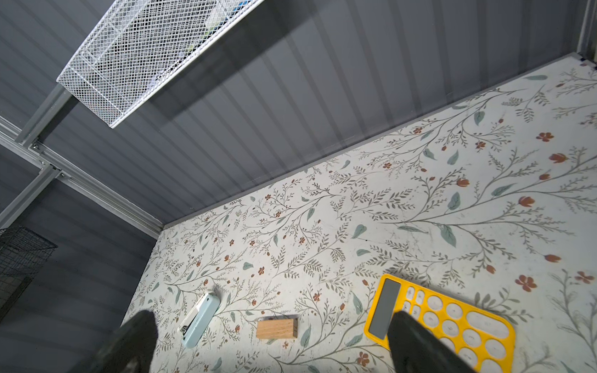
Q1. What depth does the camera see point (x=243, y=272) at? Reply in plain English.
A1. I'd say 52.6 cm.

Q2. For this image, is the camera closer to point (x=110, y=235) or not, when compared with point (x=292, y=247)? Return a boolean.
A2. false

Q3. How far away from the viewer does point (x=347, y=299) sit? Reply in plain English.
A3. 38.6 cm.

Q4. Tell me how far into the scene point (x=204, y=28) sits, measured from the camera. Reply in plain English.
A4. I'd say 34.6 cm.

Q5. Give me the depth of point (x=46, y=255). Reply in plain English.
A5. Looks like 51.2 cm.

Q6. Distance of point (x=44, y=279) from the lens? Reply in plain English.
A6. It's roughly 57.2 cm from the lens.

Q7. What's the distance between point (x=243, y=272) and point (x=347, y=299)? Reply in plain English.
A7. Looks like 24.7 cm.

